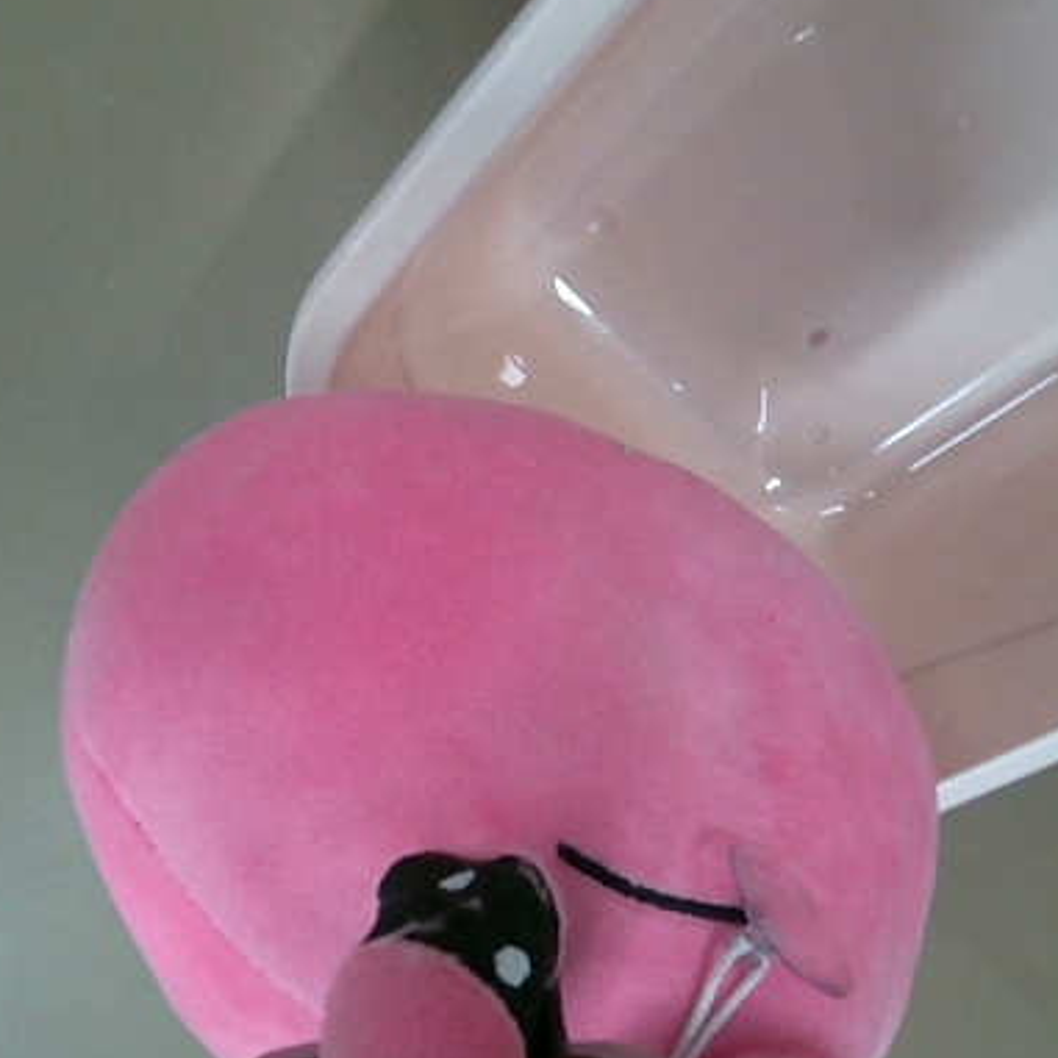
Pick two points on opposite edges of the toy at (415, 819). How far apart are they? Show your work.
Physical size ≈ 13.2 cm
Edges: (126, 917), (887, 661)
Size in pixels = √((887 − 126)² + (917 − 661)²) = 803 px
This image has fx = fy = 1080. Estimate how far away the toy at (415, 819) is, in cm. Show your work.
Distance from the camera = focal length × physical size ÷ size in pixels = 1080 × 13.2 ÷ 803 = 17.8 cm
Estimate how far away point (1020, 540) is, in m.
0.350
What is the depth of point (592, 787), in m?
0.157
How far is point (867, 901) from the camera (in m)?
0.151
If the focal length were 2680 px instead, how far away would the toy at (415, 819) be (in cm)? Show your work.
Distance from the camera = focal length × physical size ÷ size in pixels = 2680 × 13.2 ÷ 803 = 44.1 cm
